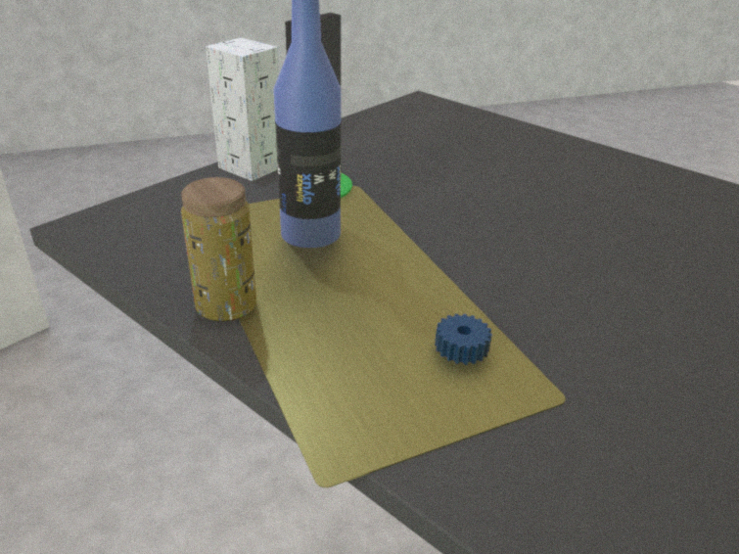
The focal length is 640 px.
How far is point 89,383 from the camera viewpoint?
5.943ft

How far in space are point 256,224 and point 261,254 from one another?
76 mm

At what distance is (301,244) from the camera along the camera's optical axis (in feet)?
2.602

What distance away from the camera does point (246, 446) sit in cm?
163.9

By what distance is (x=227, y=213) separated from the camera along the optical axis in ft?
1.968

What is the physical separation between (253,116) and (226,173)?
0.356 ft

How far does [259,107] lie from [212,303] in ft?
1.219

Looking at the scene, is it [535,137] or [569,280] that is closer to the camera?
[569,280]

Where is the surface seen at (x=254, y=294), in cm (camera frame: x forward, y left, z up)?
(67.4, 12.1, -1.8)

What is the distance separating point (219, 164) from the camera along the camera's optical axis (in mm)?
979

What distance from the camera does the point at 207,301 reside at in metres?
0.650

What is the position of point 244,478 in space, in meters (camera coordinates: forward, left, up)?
(1.558, 0.303, -0.486)

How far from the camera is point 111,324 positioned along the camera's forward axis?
2031mm

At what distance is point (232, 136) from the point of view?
36.68 inches

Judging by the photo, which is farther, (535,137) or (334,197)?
(535,137)

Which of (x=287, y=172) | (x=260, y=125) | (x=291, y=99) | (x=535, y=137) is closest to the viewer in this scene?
(x=291, y=99)

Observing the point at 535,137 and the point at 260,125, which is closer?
the point at 260,125

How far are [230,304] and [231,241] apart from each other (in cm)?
7.3

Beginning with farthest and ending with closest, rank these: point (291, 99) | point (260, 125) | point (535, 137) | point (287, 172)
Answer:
point (535, 137)
point (260, 125)
point (287, 172)
point (291, 99)

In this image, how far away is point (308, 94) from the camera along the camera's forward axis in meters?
0.690

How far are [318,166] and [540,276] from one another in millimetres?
291

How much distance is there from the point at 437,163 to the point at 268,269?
39.3 cm

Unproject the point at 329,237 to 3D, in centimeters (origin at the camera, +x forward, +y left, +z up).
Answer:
(79.8, 5.0, 4.9)
